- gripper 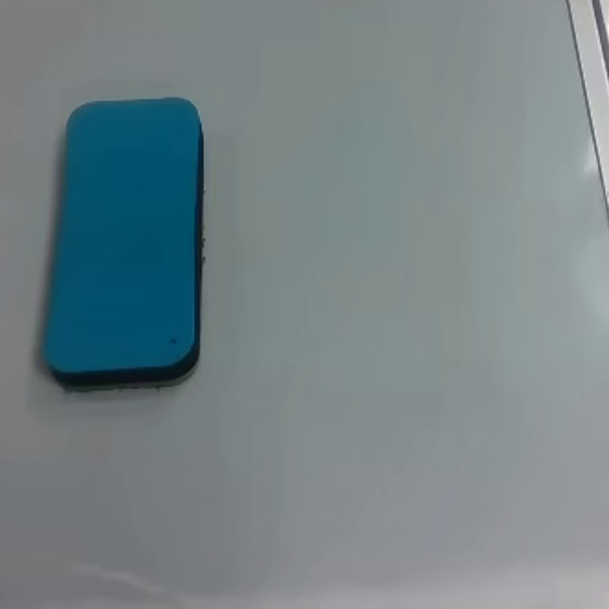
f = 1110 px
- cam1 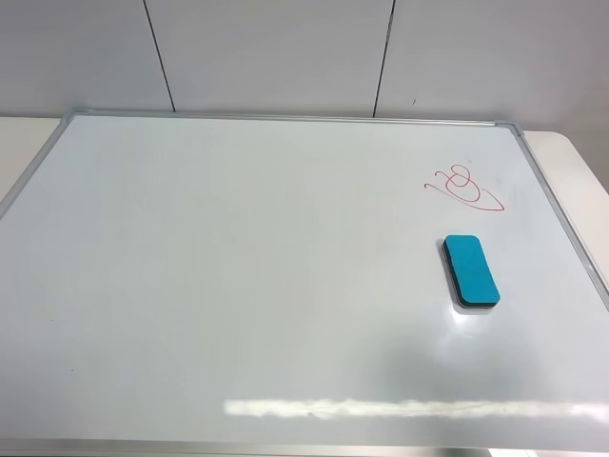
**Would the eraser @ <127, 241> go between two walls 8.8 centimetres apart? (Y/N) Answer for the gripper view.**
Y

